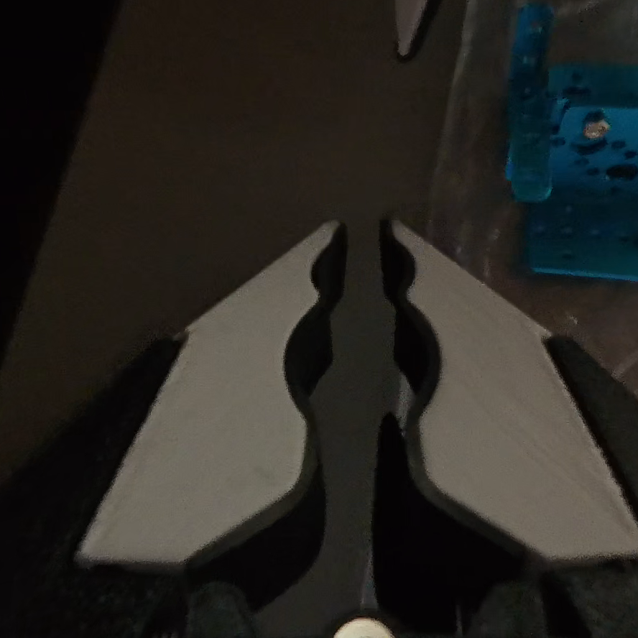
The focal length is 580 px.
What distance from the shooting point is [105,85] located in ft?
0.631

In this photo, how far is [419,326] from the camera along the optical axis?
0.099 meters

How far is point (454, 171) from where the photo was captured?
165 mm

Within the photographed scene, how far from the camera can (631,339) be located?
0.150 metres

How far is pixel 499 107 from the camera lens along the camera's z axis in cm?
16.3

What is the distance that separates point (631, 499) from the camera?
6.7 cm

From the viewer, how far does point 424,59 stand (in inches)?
6.66

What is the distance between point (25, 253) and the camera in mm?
196

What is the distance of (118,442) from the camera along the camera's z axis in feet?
0.265
